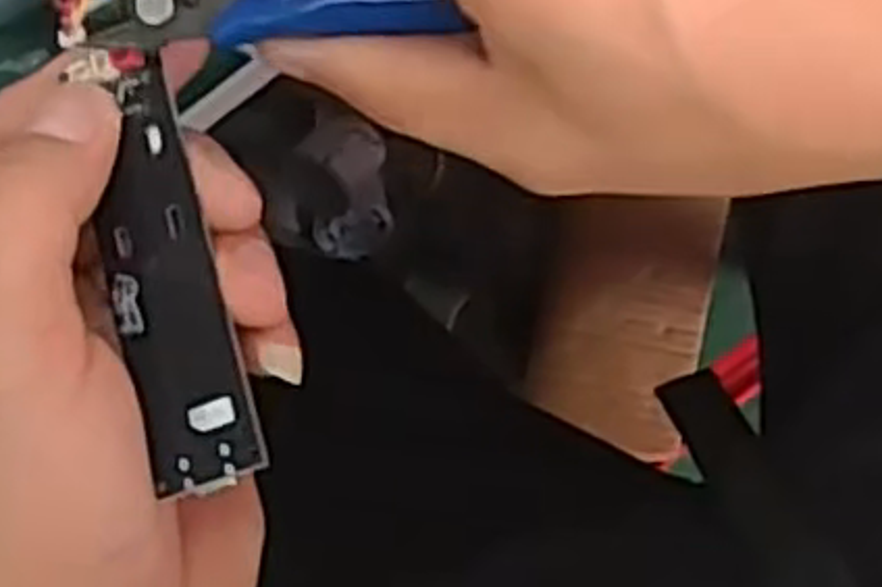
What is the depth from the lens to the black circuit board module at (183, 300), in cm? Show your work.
Edge pixels: (98, 52), (215, 491)
Actual size across the view ≈ 9.0 cm
Apparent size = √((215 − 98)² + (491 − 52)²) = 454 px
Focal length ≈ 1350 px
Distance from the camera = focal length × actual size / apparent size = 1350 × 9.0 / 454 = 26.8 cm
